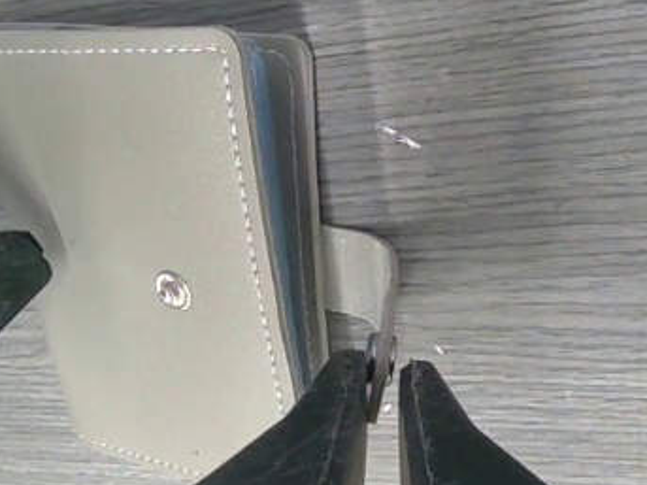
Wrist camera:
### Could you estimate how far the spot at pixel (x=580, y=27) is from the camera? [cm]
The camera is 14 cm from the spot at pixel (x=580, y=27).

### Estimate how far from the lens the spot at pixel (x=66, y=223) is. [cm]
18 cm.

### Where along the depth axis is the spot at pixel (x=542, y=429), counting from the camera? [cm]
Estimated at 19 cm.

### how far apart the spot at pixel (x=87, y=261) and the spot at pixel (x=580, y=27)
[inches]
That's roughly 4 in.

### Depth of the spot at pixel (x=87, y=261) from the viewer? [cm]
The camera is 18 cm from the spot at pixel (x=87, y=261).

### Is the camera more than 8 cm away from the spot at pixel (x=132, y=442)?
yes

